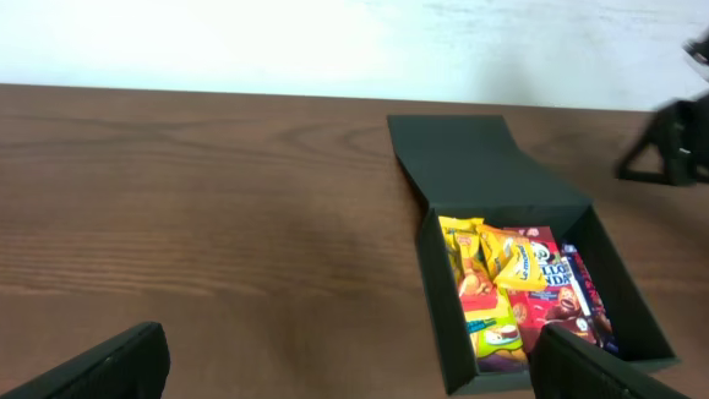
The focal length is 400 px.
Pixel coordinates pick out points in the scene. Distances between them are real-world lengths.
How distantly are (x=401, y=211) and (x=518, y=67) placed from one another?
0.35 meters

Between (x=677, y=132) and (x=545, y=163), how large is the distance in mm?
303

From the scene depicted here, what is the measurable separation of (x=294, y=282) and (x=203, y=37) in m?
0.41

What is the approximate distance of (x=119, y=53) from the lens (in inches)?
24.26

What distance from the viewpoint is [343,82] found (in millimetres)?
679

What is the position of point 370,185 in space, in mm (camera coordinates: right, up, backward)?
(22, 19, -557)

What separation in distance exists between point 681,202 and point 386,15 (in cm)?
52.0

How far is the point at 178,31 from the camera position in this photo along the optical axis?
59.5 cm

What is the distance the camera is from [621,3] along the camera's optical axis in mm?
601

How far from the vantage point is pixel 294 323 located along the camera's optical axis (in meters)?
0.43

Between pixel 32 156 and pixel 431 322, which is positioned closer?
pixel 431 322

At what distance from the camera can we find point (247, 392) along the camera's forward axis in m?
0.38

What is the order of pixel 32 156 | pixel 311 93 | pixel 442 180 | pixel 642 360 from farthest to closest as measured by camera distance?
pixel 311 93
pixel 32 156
pixel 442 180
pixel 642 360

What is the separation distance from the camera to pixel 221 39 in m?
0.61

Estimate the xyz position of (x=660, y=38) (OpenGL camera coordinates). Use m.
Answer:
(0.493, 0.259, -0.647)

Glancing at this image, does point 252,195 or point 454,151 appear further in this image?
point 454,151

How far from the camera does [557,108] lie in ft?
2.32
